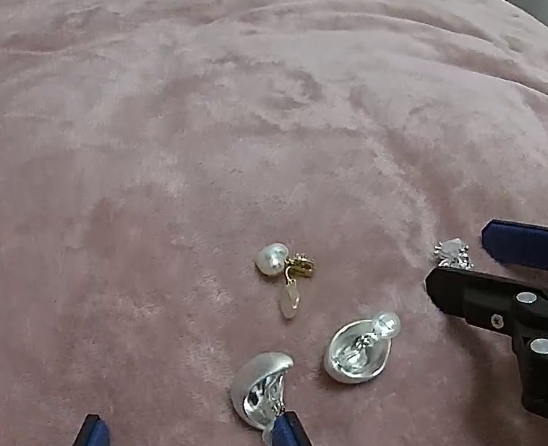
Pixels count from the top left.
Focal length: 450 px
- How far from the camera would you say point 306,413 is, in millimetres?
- Approx. 121 millimetres.
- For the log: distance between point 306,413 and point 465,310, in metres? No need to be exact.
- Approx. 0.07 metres.
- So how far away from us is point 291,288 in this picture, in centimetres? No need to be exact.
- Approx. 15 centimetres.
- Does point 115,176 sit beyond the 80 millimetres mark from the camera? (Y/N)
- Y.
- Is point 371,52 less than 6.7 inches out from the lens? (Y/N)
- N.
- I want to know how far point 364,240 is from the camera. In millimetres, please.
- Approx. 173 millimetres.
